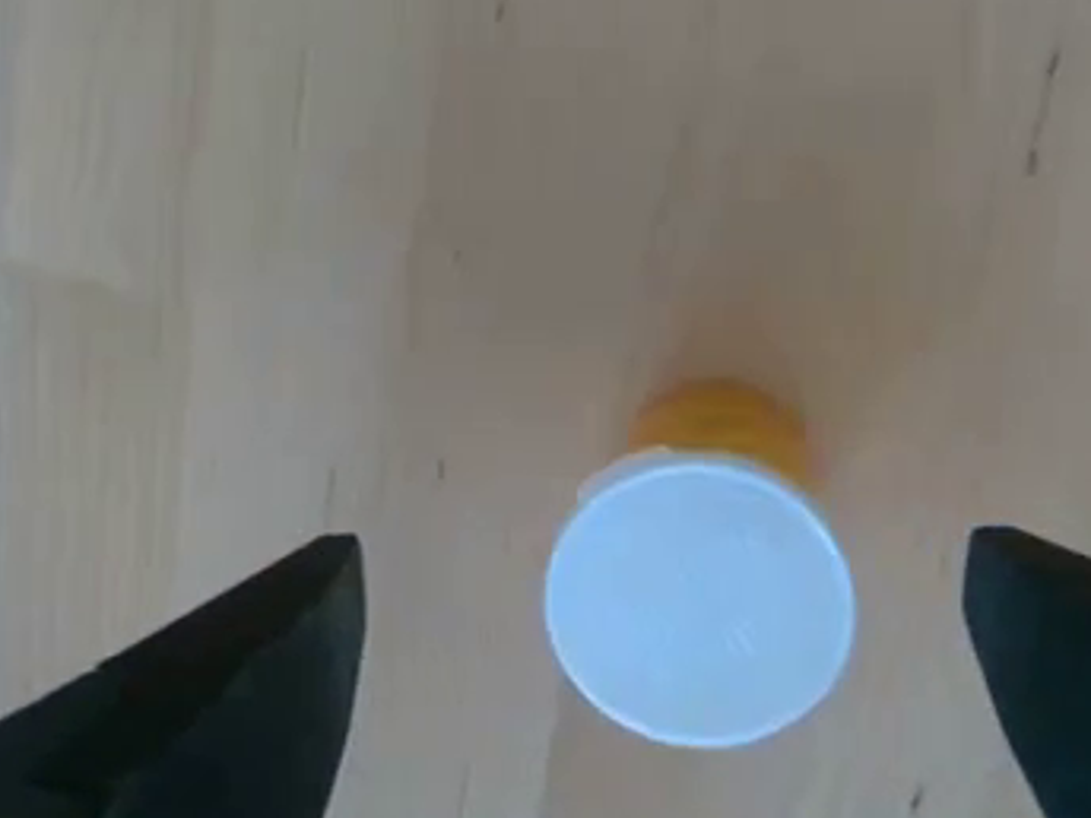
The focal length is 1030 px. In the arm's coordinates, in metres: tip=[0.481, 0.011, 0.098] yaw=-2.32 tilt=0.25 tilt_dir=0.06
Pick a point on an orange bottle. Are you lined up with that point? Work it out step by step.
Orange bottle: at (702, 581)
Where the gripper would land: (692, 490)
Gap right in the image: about 0.002 m
Gap up in the image: about -0.014 m
Image right, in the arm's axes = (cos(yaw), sin(yaw)) = (cos(-2.32), sin(-2.32)) = (-0.681, -0.732)
Image up, in the arm's axes = (-sin(yaw), cos(yaw)) = (0.732, -0.681)
Move = gap right * image right + gap up * image up = 0.002 * (-0.681, -0.732) + (-0.014) * (0.732, -0.681) = (-0.012, 0.008) m
Target = tip + move = (0.481, 0.011) + (-0.012, 0.008) = (0.469, 0.019) m
Length of the move = sqrt((-0.012)^2 + 0.008^2) = 0.014 m
Lined up (within 0.02 m)? 0.014 < 0.02, so yes
